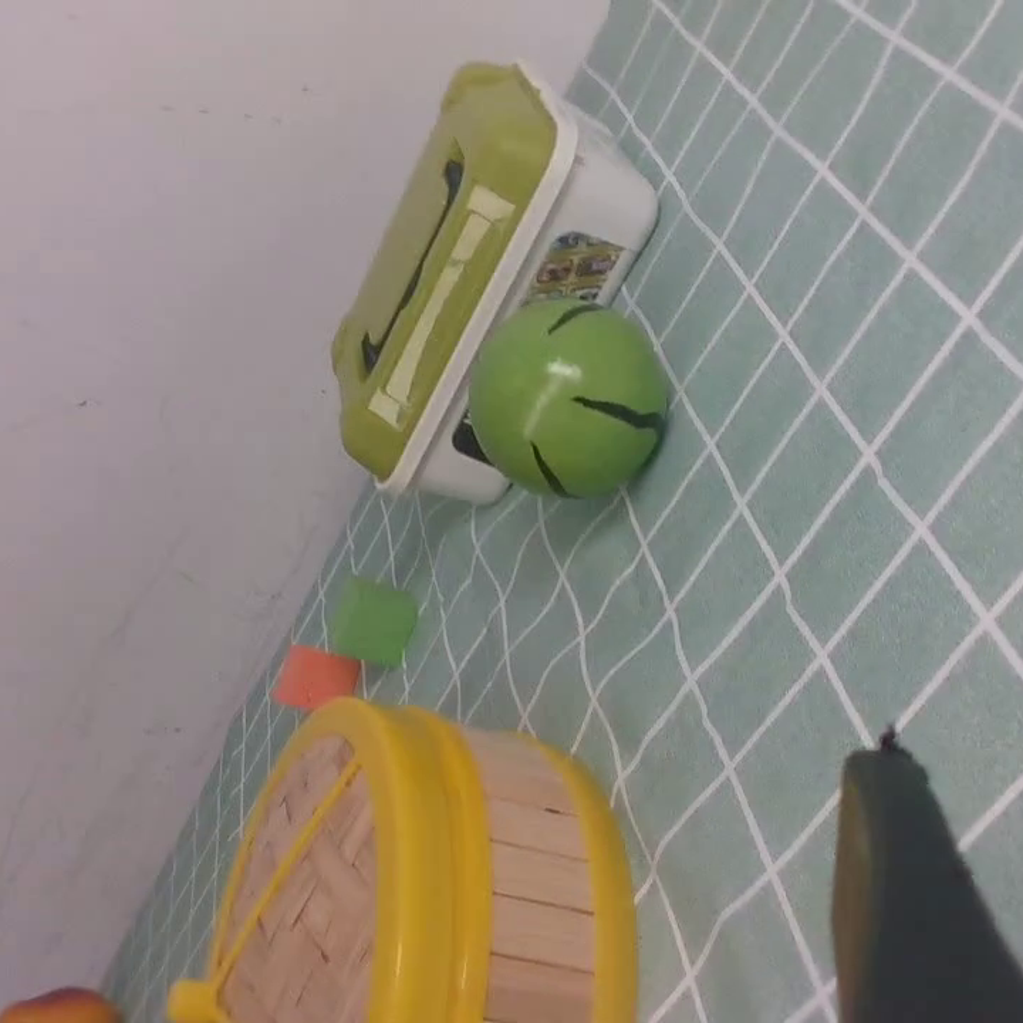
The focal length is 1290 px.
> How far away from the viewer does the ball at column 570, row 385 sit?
About 469 mm
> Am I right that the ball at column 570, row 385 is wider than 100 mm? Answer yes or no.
No
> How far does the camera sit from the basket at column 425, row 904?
About 386 mm
